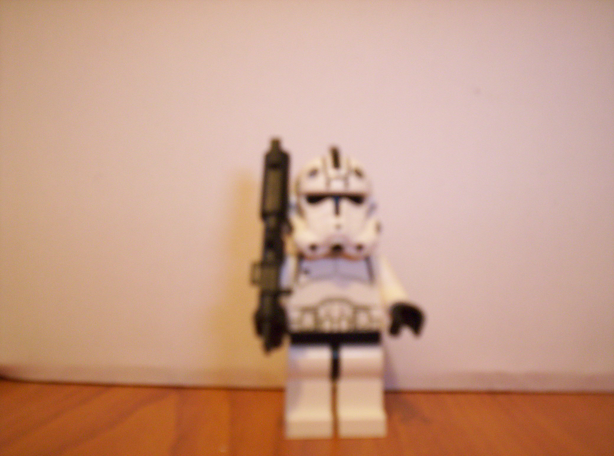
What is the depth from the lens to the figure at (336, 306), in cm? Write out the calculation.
Edges: (332, 146), (342, 437)
Physical size parallel to the image plane ≈ 4.7 cm
Size in the image = √((342 − 332)² + (437 − 146)²) = 291 px
Focal length ≈ 650 px
Depth = focal length × physical size / size in the image = 650 × 4.7 / 291 = 10.5 cm
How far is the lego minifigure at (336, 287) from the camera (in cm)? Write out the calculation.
Edges: (334, 146), (333, 435)
Physical size parallel to the image plane ≈ 4.7 cm
Size in the image = √((334 − 333)² + (435 − 146)²) = 289 px
Depth = focal length × physical size / size in the image = 650 × 4.7 / 289 = 10.6 cm
